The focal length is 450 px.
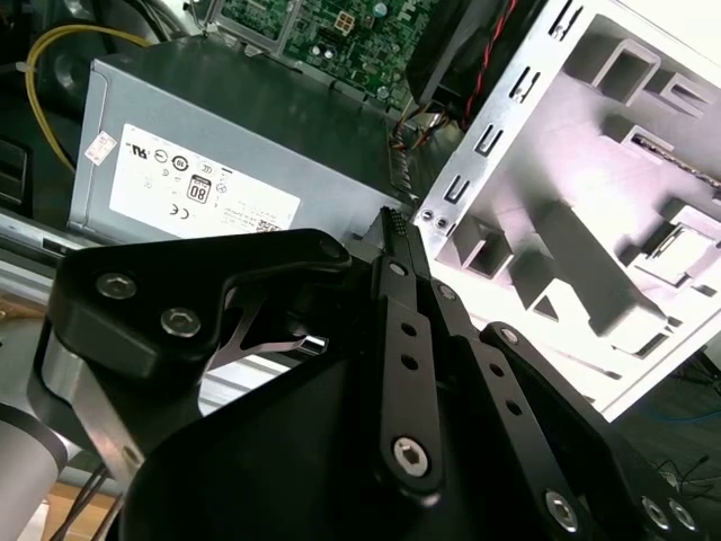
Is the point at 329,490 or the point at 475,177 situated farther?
the point at 475,177

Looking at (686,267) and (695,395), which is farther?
(695,395)

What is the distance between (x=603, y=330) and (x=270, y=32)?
0.889ft

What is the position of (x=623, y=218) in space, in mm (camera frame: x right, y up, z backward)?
(215, 40, -359)

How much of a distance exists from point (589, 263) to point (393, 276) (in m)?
0.220

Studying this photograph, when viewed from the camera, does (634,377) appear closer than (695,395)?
Yes

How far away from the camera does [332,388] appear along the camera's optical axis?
0.082 m

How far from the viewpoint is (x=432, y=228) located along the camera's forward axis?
185 mm

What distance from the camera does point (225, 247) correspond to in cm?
10.0

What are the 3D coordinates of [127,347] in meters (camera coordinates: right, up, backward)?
(-0.037, -0.013, -0.071)

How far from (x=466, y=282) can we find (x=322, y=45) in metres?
0.229

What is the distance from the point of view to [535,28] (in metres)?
0.144

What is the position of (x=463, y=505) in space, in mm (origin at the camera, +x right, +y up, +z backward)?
(16, -37, -69)

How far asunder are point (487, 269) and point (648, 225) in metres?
0.141

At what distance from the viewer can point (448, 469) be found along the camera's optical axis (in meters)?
0.075

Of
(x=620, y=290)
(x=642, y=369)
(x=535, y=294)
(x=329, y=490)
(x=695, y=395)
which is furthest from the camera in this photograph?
(x=695, y=395)

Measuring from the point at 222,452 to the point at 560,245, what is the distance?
0.320 metres

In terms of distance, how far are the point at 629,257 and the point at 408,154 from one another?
9.37 inches

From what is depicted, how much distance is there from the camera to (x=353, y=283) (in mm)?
120

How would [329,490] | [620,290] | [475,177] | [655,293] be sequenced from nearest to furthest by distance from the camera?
[329,490] < [475,177] < [620,290] < [655,293]

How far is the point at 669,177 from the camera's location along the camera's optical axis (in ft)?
1.114

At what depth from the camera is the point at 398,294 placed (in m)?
0.111

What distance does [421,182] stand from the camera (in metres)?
0.223
